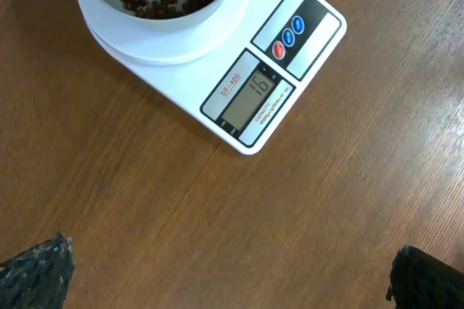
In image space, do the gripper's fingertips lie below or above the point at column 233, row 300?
above
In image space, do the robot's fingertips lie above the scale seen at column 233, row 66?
no
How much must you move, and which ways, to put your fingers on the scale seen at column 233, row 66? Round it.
left 0 inches, up 0 inches, forward 9 inches
